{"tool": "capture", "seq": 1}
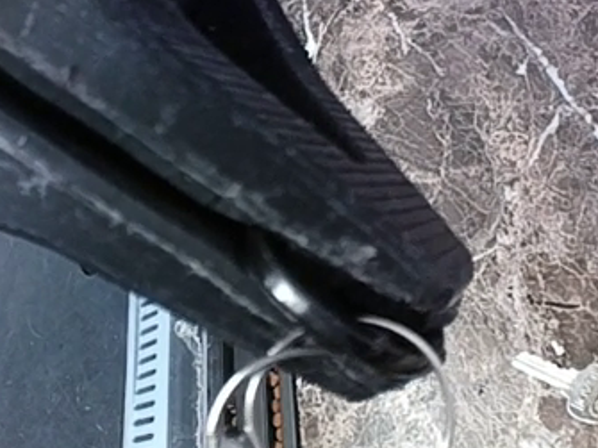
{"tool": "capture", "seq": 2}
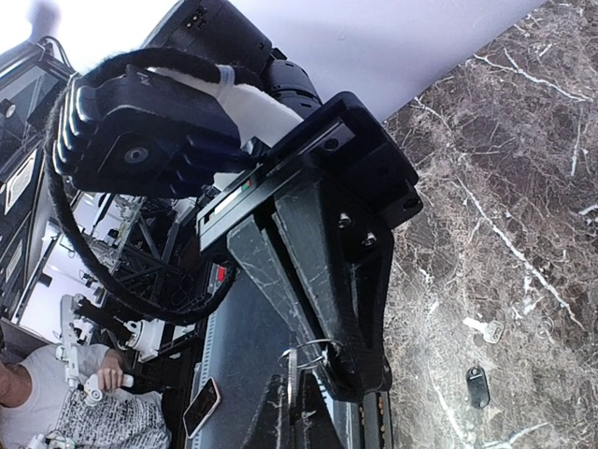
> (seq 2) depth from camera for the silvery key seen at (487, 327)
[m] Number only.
0.300
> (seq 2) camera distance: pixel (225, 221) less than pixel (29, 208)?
Yes
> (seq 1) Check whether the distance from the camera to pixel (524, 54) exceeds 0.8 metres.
No
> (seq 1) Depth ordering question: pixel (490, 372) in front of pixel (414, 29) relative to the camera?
Yes
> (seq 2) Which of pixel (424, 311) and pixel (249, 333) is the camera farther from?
pixel (249, 333)
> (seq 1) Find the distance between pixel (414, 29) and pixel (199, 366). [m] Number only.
0.261
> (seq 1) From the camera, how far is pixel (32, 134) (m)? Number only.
0.050
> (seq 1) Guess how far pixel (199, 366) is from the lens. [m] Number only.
0.359
